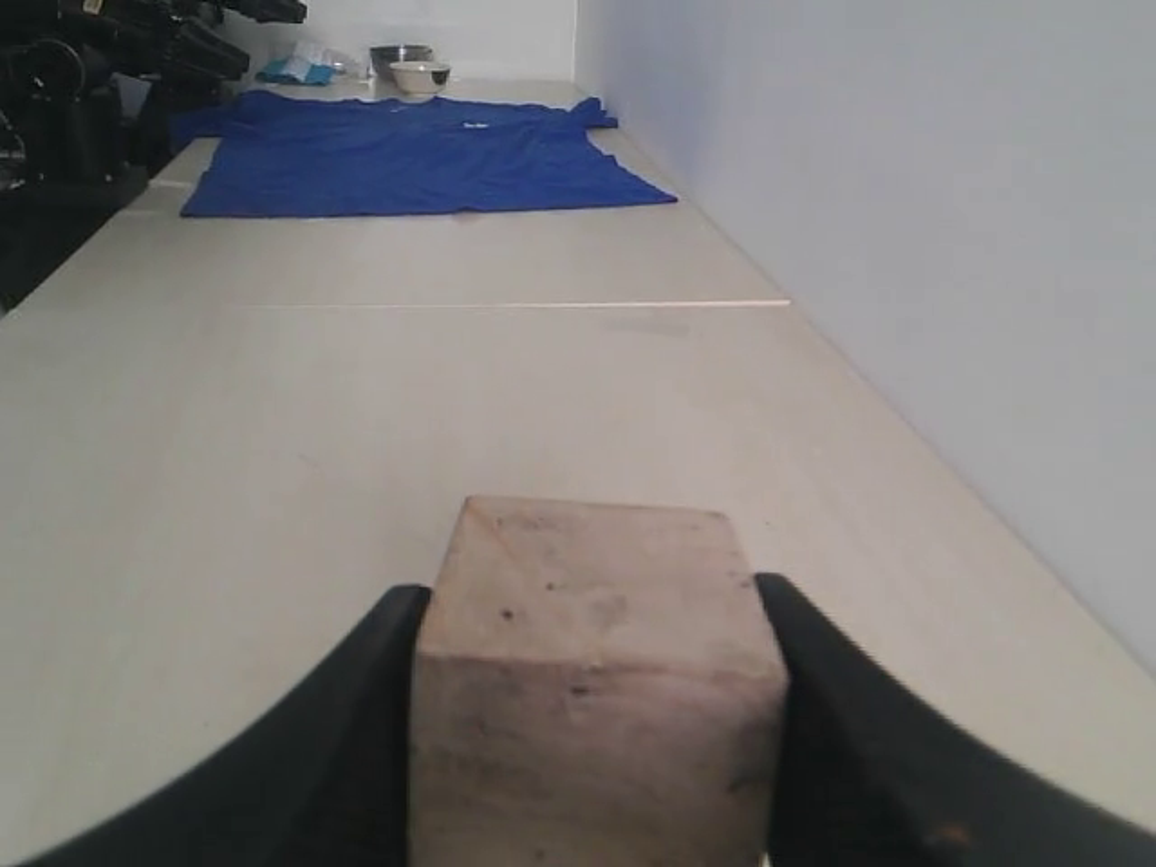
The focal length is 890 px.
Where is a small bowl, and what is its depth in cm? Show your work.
Position in the image: (419, 76)
Endpoints: (396, 79), (448, 79)
Apparent span = 448 - 396 = 52 px
Actual span ≈ 10.6 cm
Distance from the camera = focal length · actual span / apparent span = 890 · 10.6 / 52 = 181.4 cm
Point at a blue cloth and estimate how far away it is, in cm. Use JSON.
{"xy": [295, 158], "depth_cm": 126.2}
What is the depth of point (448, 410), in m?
0.638
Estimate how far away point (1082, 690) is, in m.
0.435
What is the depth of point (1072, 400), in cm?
49.3
